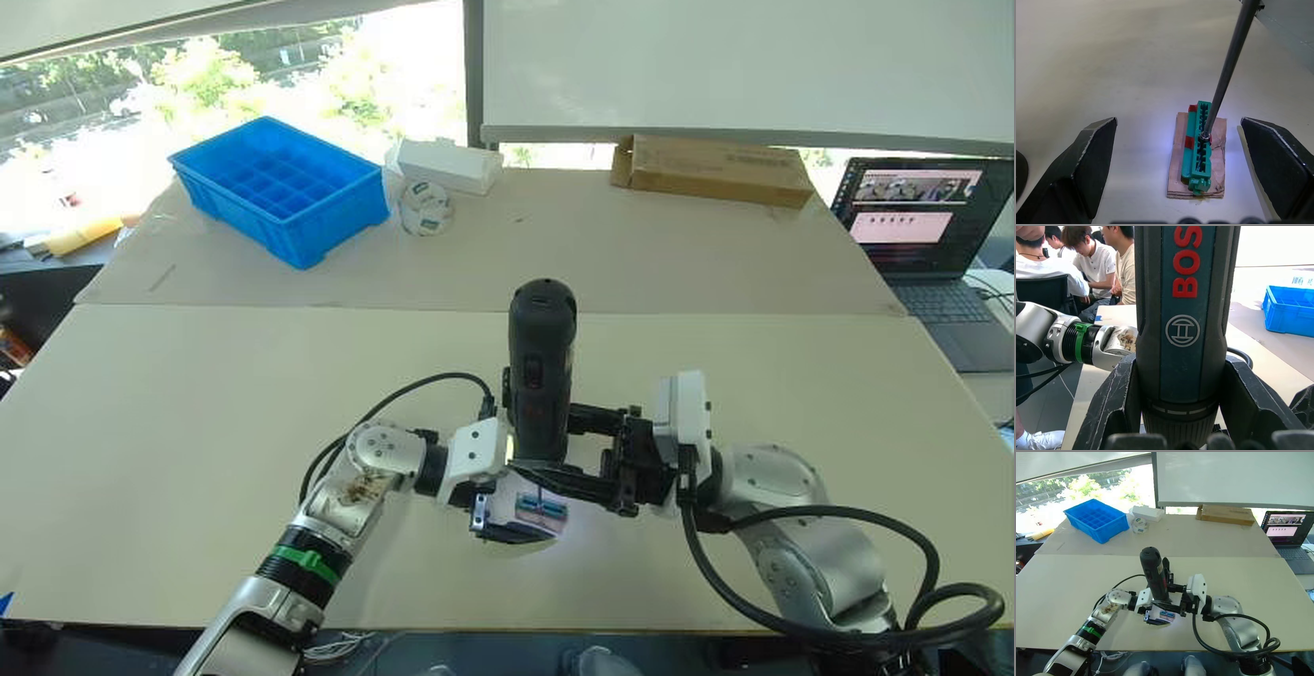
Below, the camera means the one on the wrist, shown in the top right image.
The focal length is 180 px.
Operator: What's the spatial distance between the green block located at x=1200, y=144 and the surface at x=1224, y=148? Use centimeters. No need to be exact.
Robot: I'd say 2 centimeters.
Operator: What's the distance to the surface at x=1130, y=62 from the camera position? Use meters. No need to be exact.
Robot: Depth: 0.16 meters.
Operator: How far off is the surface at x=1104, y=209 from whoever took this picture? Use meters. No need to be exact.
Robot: Estimated at 0.08 meters.
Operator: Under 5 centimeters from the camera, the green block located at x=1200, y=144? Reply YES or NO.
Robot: NO
